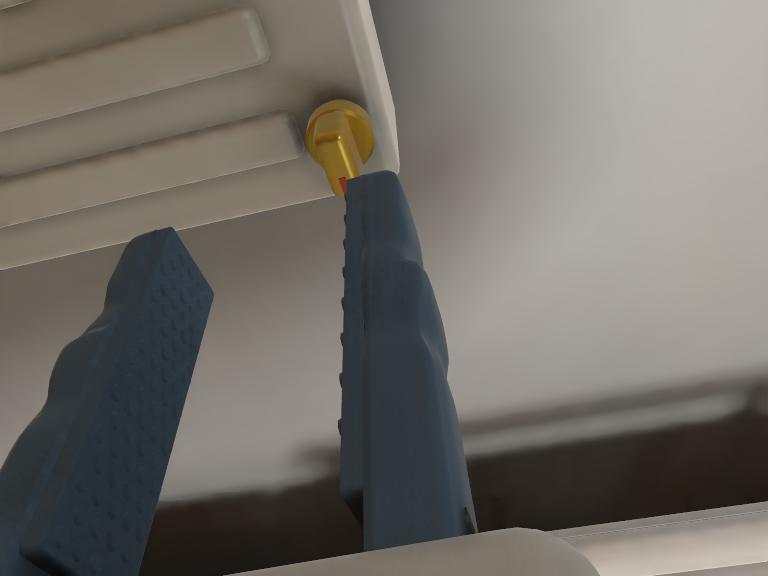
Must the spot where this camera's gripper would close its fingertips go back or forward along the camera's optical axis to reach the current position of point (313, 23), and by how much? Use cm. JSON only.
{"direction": "forward", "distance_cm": 4.4}

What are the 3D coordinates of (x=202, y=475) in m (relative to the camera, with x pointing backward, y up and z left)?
(-0.500, -0.158, 0.153)

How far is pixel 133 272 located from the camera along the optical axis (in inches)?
4.86

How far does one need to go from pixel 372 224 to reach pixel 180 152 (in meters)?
0.117

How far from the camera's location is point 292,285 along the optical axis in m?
0.365

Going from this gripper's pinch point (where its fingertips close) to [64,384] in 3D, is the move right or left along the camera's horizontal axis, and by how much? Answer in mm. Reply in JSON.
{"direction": "left", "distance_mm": 49}

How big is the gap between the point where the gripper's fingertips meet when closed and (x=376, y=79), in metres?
0.080

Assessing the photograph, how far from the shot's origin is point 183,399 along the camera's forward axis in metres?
0.122

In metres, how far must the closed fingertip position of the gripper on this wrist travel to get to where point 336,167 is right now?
0.046

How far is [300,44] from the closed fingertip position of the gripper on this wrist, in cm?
7.9

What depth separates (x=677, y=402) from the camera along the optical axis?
451 millimetres

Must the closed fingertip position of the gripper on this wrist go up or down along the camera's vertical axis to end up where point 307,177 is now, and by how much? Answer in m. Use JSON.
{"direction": "up", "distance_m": 0.024}

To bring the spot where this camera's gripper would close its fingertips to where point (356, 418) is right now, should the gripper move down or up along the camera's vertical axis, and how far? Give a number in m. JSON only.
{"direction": "down", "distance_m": 0.033}

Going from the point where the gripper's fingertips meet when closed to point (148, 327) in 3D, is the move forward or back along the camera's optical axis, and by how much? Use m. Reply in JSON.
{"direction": "back", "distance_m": 0.021}

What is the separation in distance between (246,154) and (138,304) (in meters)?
0.101

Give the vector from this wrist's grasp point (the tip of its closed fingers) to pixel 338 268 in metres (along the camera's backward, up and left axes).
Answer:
(-0.222, -0.004, 0.021)

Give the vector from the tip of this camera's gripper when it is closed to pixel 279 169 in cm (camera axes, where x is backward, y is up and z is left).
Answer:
(-7.6, 2.7, 3.1)

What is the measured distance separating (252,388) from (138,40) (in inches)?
11.42

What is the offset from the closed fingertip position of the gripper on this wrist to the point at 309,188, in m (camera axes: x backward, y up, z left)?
(-0.082, 0.021, 0.021)

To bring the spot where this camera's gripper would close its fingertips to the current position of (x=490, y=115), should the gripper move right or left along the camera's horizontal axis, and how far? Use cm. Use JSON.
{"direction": "right", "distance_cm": 5.9}
